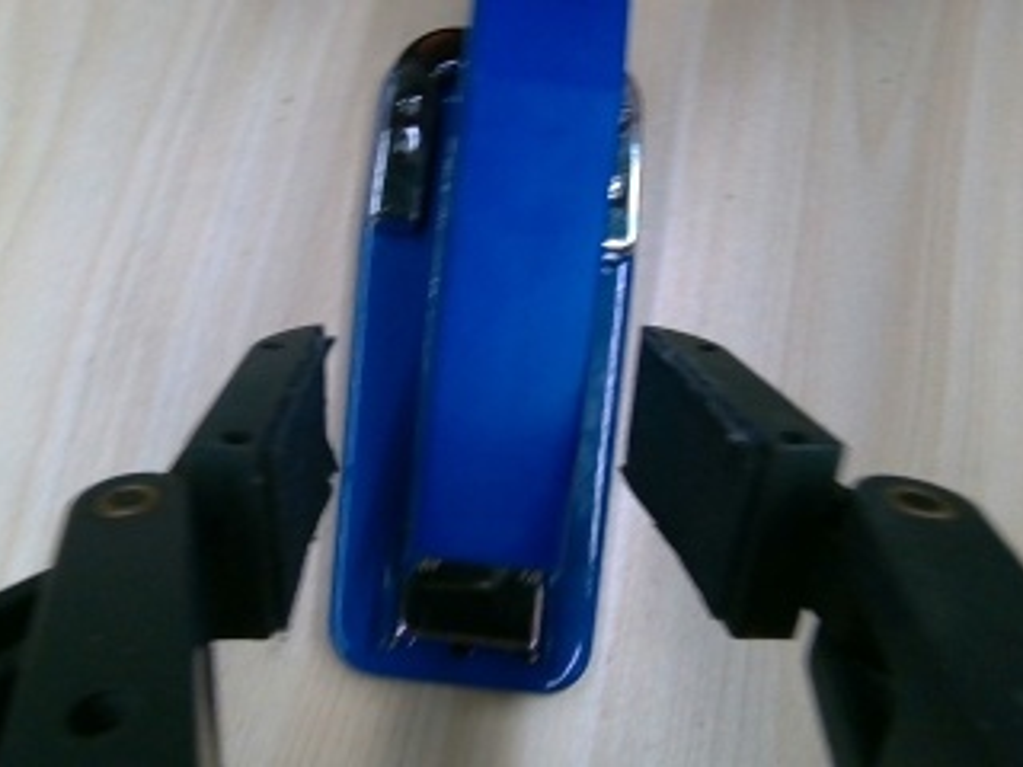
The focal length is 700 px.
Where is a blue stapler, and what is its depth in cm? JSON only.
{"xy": [493, 282], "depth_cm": 10.3}
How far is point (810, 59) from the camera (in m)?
0.167
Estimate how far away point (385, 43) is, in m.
0.163
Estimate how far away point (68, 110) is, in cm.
15.7
